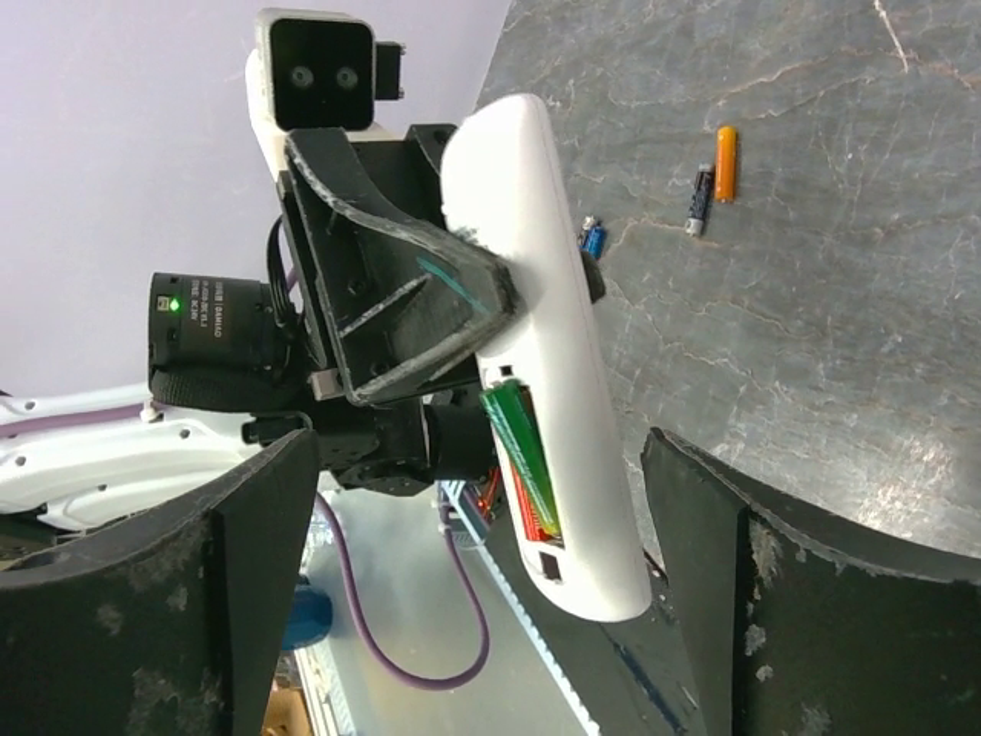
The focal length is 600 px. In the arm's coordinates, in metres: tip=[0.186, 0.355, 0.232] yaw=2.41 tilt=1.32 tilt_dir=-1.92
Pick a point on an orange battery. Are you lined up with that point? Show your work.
Orange battery: at (727, 134)
Spot straight below the gripper: (527, 445)
Gap right in the image ≈ -0.048 m, ignoring height (the point only appears right of the landing spot because of the viewpoint)
Gap up in the image ≈ 0.195 m
Image right, in the arm's axes = (cos(yaw), sin(yaw)) = (cos(2.41), sin(2.41)) = (-0.744, 0.668)
Image up, in the arm's axes = (-sin(yaw), cos(yaw)) = (-0.668, -0.744)
Move = gap right * image right + gap up * image up = -0.048 * (-0.744, 0.668) + 0.195 * (-0.668, -0.744) = (-0.095, -0.177) m
Goal = tip + move = (0.186, 0.355) + (-0.095, -0.177) = (0.091, 0.178) m
Distance to move = sqrt((-0.095)^2 + (-0.177)^2) = 0.201 m
Lined up (within 0.02 m)? 0.201 >= 0.02, so no
